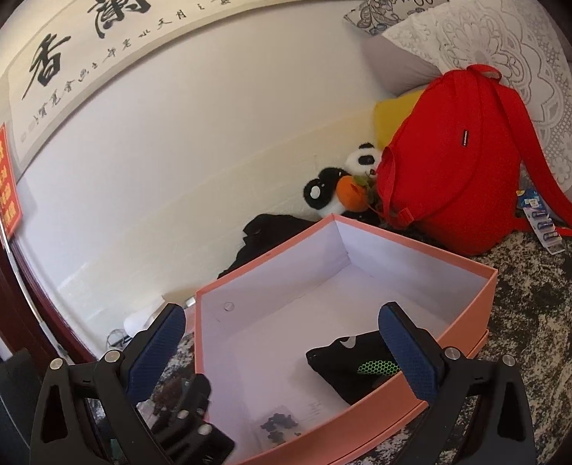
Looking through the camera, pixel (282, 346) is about 35.8 cm away.
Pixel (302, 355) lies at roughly 32.5 cm from the camera.
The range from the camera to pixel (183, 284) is 70.1 cm.
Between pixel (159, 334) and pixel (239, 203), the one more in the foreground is pixel (159, 334).
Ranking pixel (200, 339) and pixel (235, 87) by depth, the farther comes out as pixel (235, 87).
